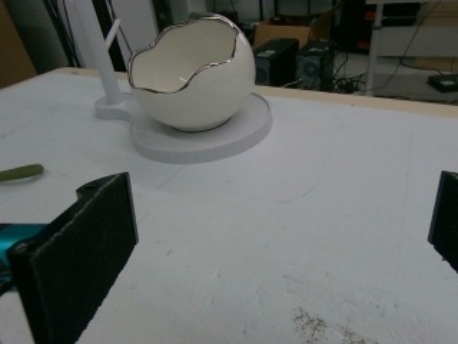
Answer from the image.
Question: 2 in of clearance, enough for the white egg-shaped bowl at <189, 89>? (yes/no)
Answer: No

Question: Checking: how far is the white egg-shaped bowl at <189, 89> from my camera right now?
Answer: 11.1 in

